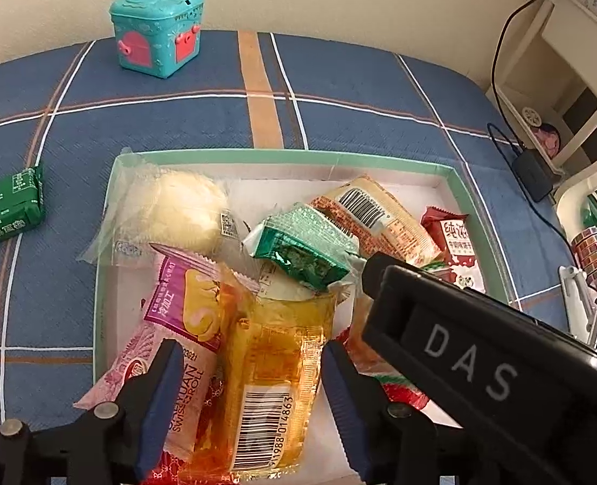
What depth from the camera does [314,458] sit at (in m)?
0.17

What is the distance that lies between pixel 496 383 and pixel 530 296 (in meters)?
0.33

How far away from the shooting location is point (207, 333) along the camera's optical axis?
14.9cm

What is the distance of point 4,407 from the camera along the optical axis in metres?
0.13

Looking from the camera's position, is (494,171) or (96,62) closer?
(96,62)

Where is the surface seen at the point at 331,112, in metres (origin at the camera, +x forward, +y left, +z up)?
(0.316, -0.036, 0.130)

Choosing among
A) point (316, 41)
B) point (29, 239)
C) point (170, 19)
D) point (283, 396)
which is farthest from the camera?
point (316, 41)

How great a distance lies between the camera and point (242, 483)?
0.15 meters

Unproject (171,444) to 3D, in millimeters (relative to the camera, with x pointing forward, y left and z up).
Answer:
(132, 60, -99)

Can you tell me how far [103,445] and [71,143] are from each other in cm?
26.6

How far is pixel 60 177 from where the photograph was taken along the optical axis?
0.21 meters

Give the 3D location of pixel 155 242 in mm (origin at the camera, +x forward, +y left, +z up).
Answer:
(168, 77, 1)

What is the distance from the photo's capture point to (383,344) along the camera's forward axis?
2.66 inches

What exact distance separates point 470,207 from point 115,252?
285mm

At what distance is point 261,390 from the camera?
128 mm

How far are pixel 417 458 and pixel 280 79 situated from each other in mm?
349

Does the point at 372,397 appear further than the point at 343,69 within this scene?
No

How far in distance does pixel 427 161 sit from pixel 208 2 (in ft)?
1.12

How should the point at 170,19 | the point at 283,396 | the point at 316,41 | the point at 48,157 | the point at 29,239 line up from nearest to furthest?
the point at 283,396
the point at 29,239
the point at 48,157
the point at 170,19
the point at 316,41

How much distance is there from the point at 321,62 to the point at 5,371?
44.5 centimetres

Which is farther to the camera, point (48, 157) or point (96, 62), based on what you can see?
point (96, 62)

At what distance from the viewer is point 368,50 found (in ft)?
1.40

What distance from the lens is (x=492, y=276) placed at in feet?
0.82
